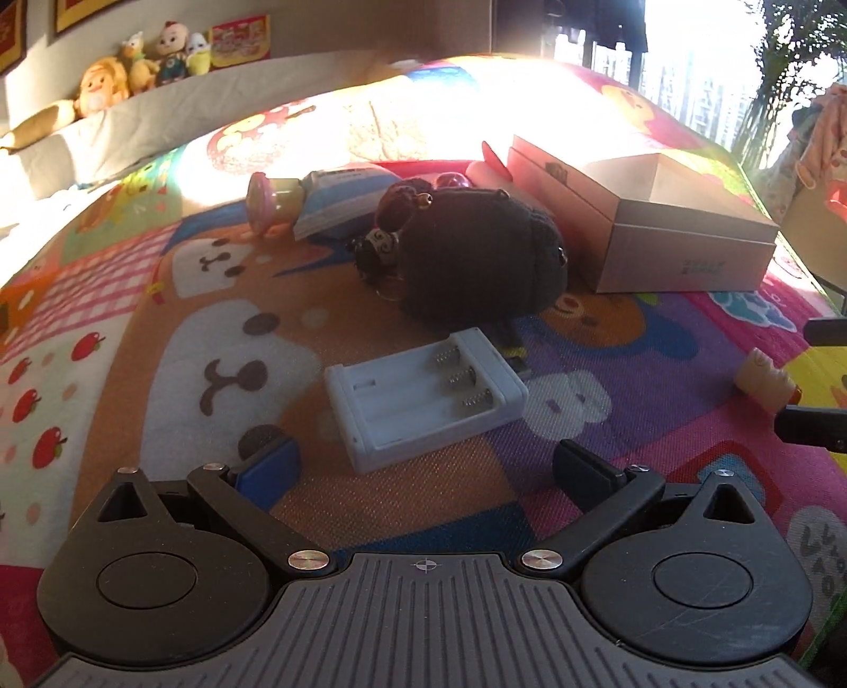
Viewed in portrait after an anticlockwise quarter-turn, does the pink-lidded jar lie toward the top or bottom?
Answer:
bottom
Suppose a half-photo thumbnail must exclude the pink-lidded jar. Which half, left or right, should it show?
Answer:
right
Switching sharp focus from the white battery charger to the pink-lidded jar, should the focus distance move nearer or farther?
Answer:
farther
